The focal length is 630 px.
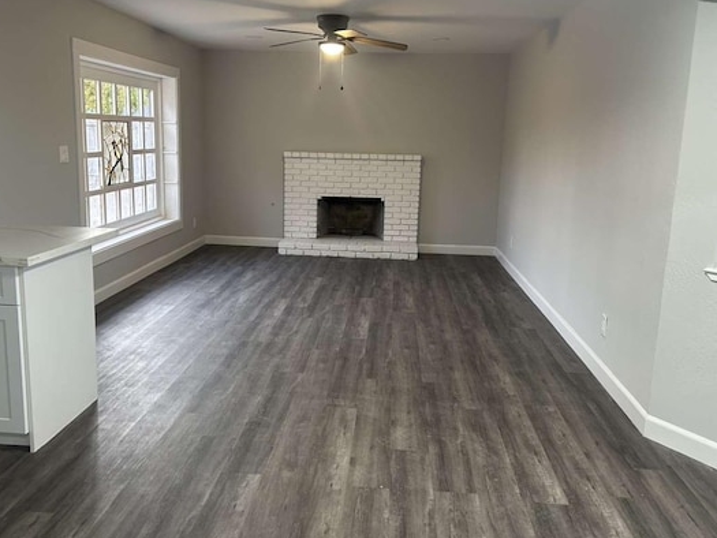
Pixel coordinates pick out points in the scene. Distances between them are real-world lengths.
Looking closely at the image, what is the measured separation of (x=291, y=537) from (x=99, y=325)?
289 centimetres

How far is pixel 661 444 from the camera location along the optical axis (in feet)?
9.99

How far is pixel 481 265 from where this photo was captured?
7.24 metres

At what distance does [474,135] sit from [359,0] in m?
3.39

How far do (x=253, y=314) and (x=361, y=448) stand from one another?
2.27m

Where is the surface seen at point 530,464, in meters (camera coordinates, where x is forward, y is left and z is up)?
(2.82, -0.76, -0.87)

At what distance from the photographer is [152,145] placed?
664 centimetres

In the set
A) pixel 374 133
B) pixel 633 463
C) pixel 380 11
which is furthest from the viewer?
pixel 374 133

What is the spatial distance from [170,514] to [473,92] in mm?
6331

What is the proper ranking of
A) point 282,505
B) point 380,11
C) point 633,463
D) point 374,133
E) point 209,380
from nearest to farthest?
point 282,505
point 633,463
point 209,380
point 380,11
point 374,133

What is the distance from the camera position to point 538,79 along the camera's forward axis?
5815 mm

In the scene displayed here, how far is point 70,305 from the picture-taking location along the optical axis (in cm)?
297

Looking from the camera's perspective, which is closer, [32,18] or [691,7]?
[691,7]

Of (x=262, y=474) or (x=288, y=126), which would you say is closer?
(x=262, y=474)

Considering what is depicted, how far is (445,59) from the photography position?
7435 mm

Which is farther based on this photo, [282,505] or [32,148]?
[32,148]

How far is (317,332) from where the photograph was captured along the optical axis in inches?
181

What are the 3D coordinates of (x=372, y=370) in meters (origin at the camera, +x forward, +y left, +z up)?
(3.88, -0.08, -0.63)

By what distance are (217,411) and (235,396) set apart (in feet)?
0.67

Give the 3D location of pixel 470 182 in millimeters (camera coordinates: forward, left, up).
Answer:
(7741, -1372, 1066)

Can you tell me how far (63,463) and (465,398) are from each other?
6.75ft

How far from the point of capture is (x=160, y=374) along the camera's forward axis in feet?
12.1

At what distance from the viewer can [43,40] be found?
4124 millimetres
